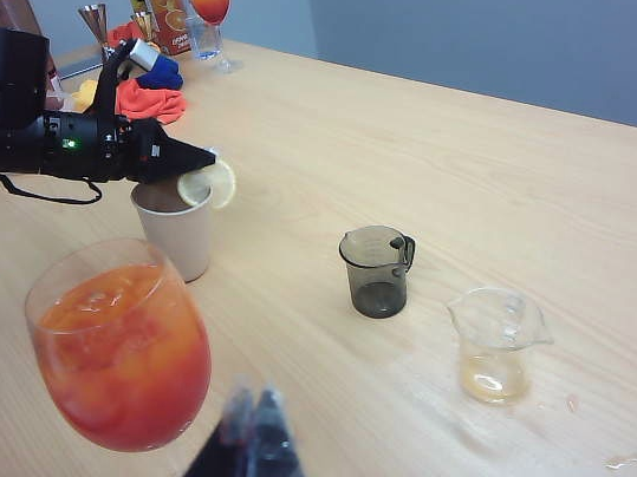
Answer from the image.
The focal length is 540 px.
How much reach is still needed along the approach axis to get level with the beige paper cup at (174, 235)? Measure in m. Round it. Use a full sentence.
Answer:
The beige paper cup at (174, 235) lies ahead of the gripper tips, along the gripper axis, by 0.35 m.
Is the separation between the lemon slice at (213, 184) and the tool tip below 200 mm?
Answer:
No
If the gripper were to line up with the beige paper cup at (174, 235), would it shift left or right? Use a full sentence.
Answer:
To grasp the beige paper cup at (174, 235), the jaws have to slide left.
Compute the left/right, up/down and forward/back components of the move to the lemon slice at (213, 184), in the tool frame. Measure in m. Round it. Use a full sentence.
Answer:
Move the gripper 0.09 m left, 0.19 m down and 0.39 m forward.
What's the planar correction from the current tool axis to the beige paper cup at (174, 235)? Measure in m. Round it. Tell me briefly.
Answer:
It's 0.12 m left and 0.22 m down.
